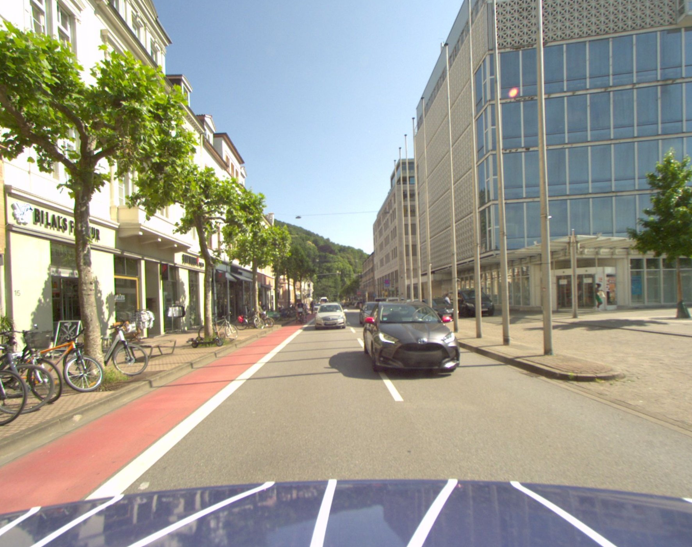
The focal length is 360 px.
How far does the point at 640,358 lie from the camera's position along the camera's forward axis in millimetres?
8777

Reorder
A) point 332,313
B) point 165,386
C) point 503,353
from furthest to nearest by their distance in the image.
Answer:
point 332,313, point 503,353, point 165,386

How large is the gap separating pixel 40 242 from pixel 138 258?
560 centimetres

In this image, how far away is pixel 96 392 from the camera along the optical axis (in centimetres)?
613

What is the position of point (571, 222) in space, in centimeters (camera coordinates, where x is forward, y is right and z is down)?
(2996, 1823, -401)

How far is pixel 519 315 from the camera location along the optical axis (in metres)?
23.7

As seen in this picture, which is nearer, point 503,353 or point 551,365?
point 551,365

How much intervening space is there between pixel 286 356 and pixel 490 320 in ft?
48.8

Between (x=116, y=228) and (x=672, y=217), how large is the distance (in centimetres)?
2344

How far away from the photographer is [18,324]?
32.2 feet

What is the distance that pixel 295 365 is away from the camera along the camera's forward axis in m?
9.16

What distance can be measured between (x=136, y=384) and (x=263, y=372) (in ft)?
8.94

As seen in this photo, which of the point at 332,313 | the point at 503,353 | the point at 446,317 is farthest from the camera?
the point at 446,317

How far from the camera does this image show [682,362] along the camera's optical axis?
26.6ft

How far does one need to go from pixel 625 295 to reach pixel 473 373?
21749 millimetres

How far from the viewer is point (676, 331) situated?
12.5 m

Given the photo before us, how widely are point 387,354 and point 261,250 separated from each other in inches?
555

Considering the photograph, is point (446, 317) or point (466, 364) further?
point (446, 317)

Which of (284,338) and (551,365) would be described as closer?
(551,365)

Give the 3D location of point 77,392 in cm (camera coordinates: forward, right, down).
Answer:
(653, -523, 230)

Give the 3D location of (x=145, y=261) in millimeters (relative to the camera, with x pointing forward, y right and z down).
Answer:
(16974, -9767, -548)

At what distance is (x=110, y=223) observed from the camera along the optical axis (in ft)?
49.3

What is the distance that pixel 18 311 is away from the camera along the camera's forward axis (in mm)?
9894
